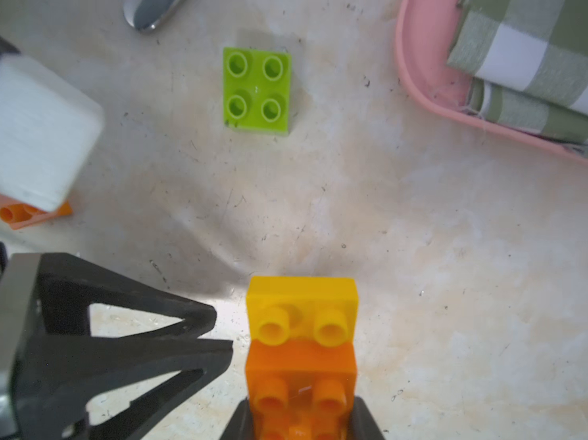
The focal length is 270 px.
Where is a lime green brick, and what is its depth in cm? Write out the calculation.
Pixel: (256, 71)
Endpoints: (223, 89), (289, 92)
Span in the image = sqrt((289 - 223)^2 + (92 - 89)^2) = 66 px
Actual span ≈ 3.1 cm
Depth = focal length * actual span / span in the image = 270 * 3.1 / 66 = 12.7 cm
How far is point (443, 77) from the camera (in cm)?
13.4
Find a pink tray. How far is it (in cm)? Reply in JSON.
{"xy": [436, 84], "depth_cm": 13.6}
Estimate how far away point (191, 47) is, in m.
0.14
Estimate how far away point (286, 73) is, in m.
0.13
